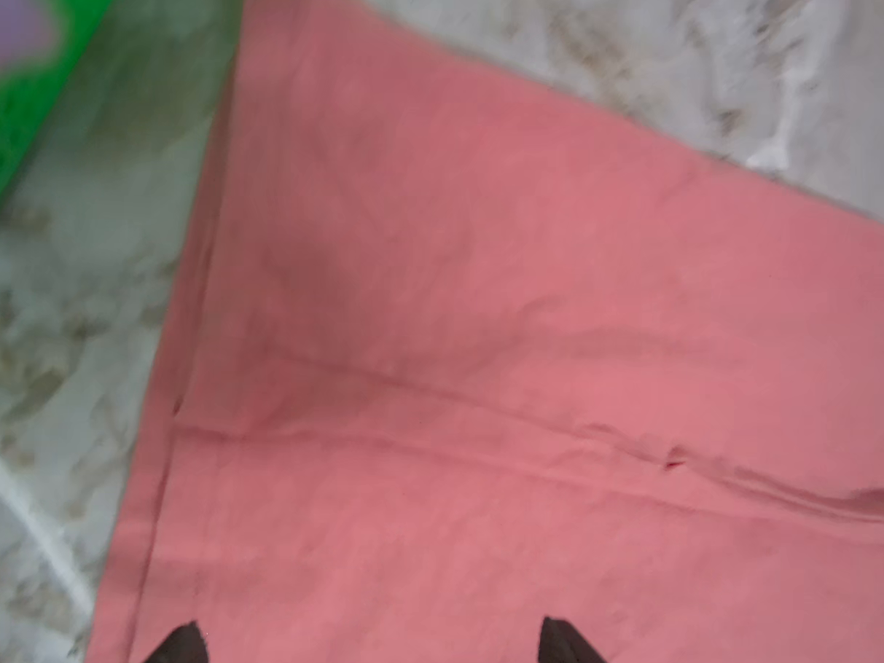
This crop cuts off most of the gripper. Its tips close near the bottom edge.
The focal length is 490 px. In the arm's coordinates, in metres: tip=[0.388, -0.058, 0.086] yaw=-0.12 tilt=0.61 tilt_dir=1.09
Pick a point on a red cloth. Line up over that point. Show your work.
Red cloth: at (546, 369)
Spot straight below the gripper: (320, 555)
Error right in the image ≈ 0.083 m
Error up in the image ≈ 0.059 m
Image right, in the arm's axes = (cos(yaw), sin(yaw)) = (cos(-0.12), sin(-0.12)) = (0.993, -0.120)
Image up, in the arm's axes = (-sin(yaw), cos(yaw)) = (0.120, 0.993)
Move = error right · image right + error up · image up = 0.083 · (0.993, -0.120) + 0.059 · (0.120, 0.993) = (0.089, 0.049) m
Target = tip + move = (0.388, -0.058) + (0.089, 0.049) = (0.477, -0.009) m
Distance to move = √(0.089² + 0.049²) = 0.102 m
Lined up already (within 0.02 m)? 0.102 ≥ 0.02, so no
